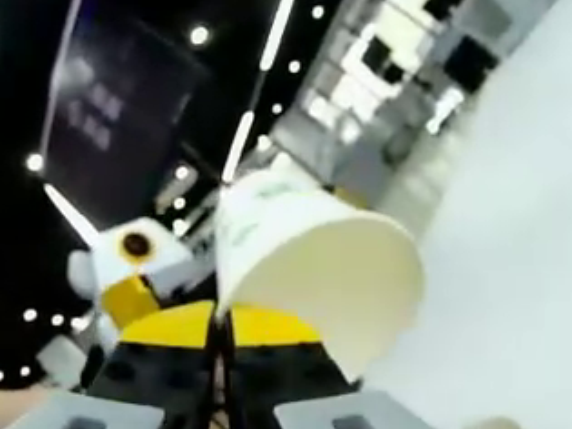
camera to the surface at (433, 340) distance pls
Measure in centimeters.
It's roughly 49.6 cm from the lens.
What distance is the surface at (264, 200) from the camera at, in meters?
Maybe 0.145 m.
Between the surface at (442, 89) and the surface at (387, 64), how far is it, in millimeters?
Approximately 1008 mm.
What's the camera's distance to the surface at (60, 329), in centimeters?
Around 525.1 cm.
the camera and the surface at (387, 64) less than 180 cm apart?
No.
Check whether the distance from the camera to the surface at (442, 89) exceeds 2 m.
Yes.
